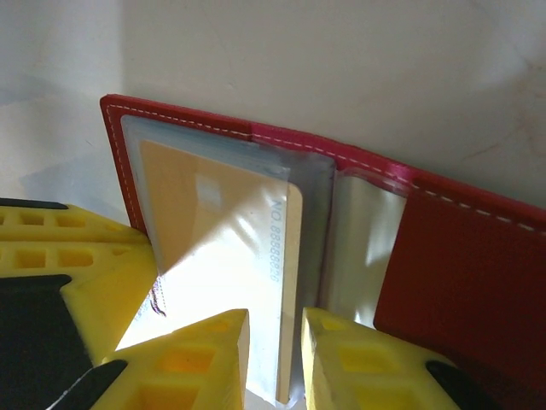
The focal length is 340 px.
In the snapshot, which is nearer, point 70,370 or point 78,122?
point 70,370

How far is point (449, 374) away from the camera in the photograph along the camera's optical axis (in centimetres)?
5.9

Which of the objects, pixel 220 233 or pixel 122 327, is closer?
pixel 220 233

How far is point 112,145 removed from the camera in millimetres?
119

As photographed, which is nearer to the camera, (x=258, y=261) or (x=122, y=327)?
(x=258, y=261)

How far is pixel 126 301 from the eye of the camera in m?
0.12

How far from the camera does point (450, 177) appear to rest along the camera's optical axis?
0.07 metres

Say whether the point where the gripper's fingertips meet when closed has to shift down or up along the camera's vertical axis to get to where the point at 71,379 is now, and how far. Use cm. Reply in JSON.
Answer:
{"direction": "down", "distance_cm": 2.1}

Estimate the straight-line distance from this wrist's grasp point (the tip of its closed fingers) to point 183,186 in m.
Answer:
0.05

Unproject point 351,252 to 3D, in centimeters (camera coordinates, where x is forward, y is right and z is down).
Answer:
(8.2, 1.9, 1.2)

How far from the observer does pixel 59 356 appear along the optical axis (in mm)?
99

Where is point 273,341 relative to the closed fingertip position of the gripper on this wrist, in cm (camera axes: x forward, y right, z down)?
(0.7, -0.1, 0.7)

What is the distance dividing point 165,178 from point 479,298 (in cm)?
8.2

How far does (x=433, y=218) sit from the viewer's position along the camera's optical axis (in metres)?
0.06

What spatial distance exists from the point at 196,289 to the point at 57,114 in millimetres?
99

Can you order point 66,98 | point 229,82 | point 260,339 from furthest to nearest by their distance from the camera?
point 66,98 → point 260,339 → point 229,82

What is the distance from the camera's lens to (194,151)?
8.6cm

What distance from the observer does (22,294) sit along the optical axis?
8.7cm

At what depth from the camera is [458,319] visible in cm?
6.8

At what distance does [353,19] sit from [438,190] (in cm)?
3.6

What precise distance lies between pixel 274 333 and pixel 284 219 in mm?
41

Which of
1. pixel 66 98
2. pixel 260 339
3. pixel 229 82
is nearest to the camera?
pixel 229 82

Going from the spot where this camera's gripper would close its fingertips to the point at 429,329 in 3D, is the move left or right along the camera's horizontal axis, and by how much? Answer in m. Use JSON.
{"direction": "right", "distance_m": 0.033}

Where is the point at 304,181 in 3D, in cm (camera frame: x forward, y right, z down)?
(7.2, 0.7, -0.5)

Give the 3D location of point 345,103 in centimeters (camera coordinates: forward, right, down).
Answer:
(7.1, 1.6, -2.1)

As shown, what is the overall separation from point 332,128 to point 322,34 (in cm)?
1.9

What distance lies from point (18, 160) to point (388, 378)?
22.3cm
